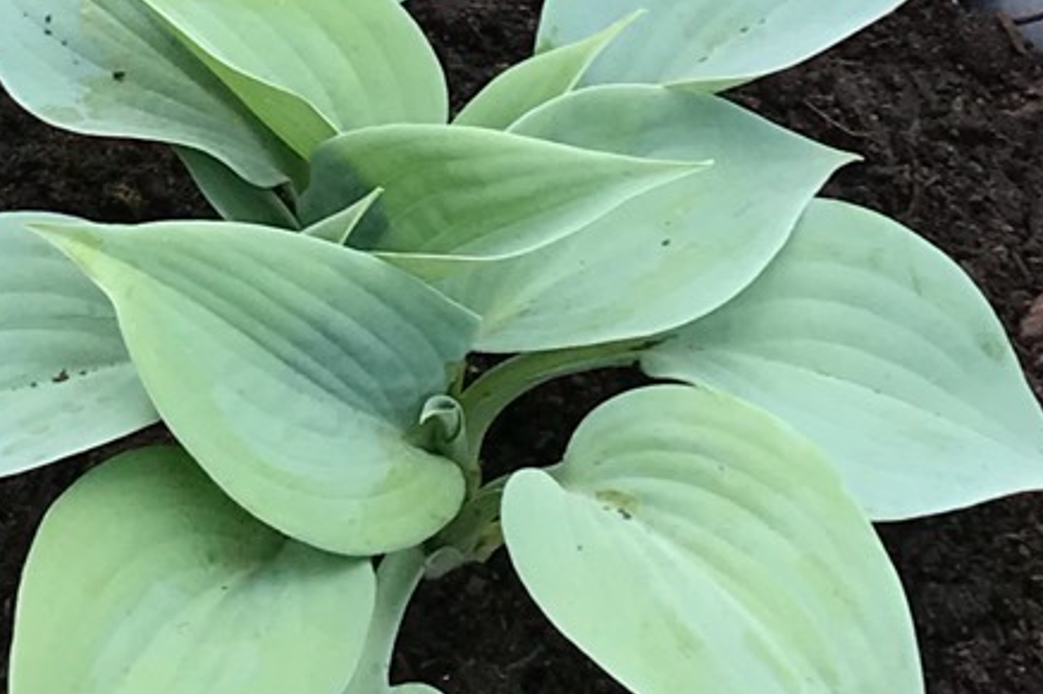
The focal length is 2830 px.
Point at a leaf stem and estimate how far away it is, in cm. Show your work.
Location: (533, 378)
Edge pixels: (466, 413), (655, 337)
Apparent size = √((655 − 466)² + (413 − 337)²) = 204 px
Actual size ≈ 5.2 cm
Depth = focal length × actual size / apparent size = 2830 × 5.2 / 204 = 72.1 cm
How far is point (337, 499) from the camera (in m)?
0.645
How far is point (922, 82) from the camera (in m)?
0.836
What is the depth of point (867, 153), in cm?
82.0
